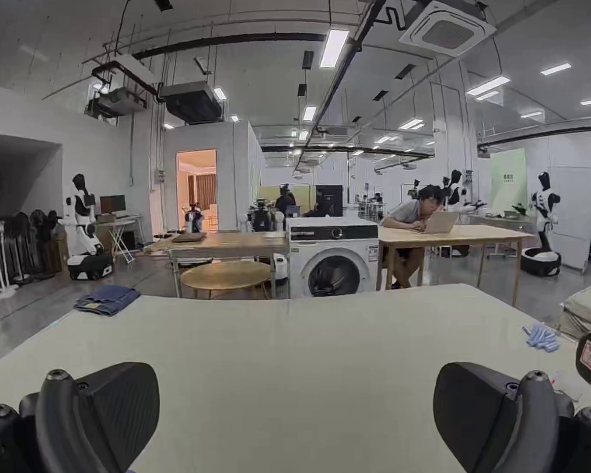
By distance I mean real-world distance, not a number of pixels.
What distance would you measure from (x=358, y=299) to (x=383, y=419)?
0.692 meters

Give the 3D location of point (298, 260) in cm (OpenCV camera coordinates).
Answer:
(2.2, 14.7, 155.0)

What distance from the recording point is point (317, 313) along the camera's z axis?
951 mm

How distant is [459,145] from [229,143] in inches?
242.93

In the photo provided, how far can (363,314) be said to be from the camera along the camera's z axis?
3.038 feet

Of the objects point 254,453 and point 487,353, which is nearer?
point 254,453

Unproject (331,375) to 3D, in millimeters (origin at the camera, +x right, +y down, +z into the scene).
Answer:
(93, 358, 574)

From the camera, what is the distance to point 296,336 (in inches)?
30.80

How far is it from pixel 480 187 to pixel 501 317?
6.683 m

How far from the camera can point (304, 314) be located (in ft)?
3.127

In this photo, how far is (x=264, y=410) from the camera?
0.452 m

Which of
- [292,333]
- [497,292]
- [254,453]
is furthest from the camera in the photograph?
[497,292]

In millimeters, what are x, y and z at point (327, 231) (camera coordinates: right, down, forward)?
(197, -30, 1533)

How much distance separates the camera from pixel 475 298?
96.8 cm

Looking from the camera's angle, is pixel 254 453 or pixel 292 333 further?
pixel 292 333

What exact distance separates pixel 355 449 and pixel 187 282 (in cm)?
165.0

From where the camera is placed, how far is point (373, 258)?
5.208 feet

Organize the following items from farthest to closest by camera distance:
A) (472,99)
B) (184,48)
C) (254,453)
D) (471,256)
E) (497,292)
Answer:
(472,99)
(471,256)
(184,48)
(497,292)
(254,453)

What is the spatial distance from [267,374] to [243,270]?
1.504 meters

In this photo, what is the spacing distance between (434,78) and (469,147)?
218.9cm

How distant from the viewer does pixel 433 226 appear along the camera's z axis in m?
1.772

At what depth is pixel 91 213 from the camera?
2941mm
